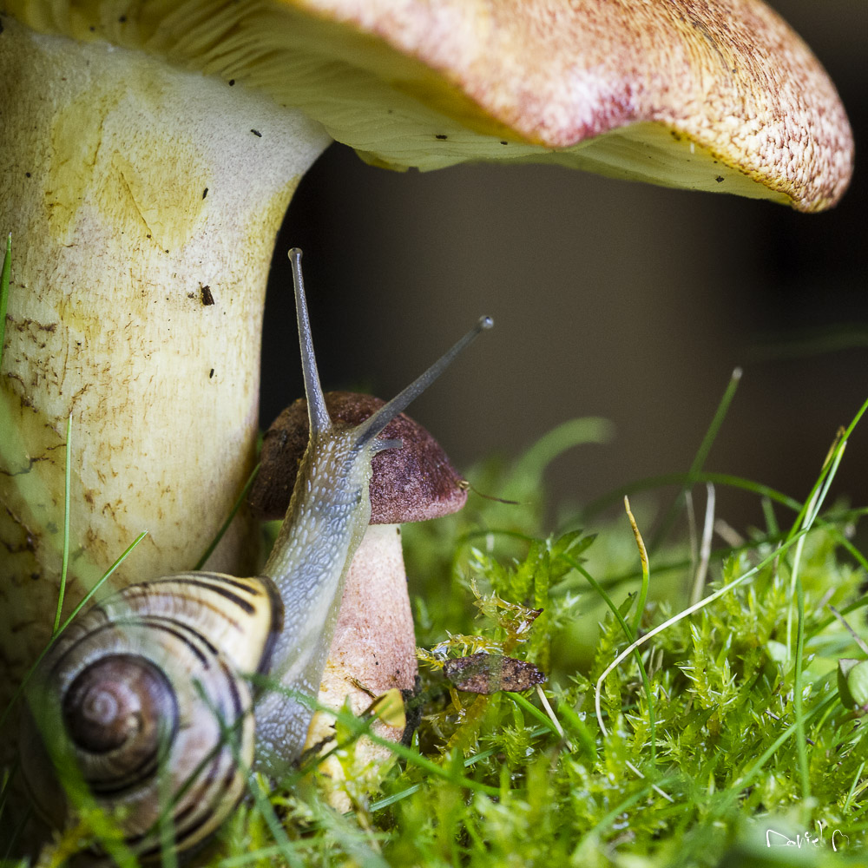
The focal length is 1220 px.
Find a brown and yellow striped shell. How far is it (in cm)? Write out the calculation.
Pixel: (154, 706)
Opposite edges: (60, 823), (234, 578)
Size in the image = sqrt((234 - 60)^2 + (823 - 578)^2) = 301 px
True size: about 2.0 cm
Depth = focal length * true size / size in the image = 1220 * 2.0 / 301 = 8.1 cm
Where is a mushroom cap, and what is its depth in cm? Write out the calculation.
Pixel: (391, 470)
Opposite edges: (263, 449), (464, 482)
Size in the image = sqrt((464 - 263)^2 + (482 - 449)^2) = 204 px
True size: about 1.7 cm
Depth = focal length * true size / size in the image = 1220 * 1.7 / 204 = 10.2 cm
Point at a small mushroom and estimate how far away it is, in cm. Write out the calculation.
Pixel: (373, 562)
Opposite edges: (342, 805), (359, 395)
Size in the image = sqrt((359 - 342)^2 + (805 - 395)^2) = 410 px
True size: about 3.3 cm
Depth = focal length * true size / size in the image = 1220 * 3.3 / 410 = 9.8 cm
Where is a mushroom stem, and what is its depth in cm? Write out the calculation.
Pixel: (367, 654)
Opposite edges: (344, 808), (388, 524)
Size in the image = sqrt((388 - 344)^2 + (808 - 524)^2) = 287 px
True size: about 2.3 cm
Depth = focal length * true size / size in the image = 1220 * 2.3 / 287 = 9.8 cm
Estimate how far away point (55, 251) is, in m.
0.09
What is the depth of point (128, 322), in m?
0.09
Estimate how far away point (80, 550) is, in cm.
9.5
